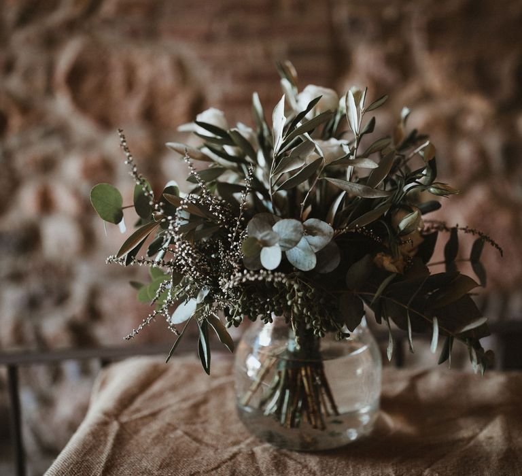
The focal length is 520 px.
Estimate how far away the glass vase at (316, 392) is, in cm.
73.4
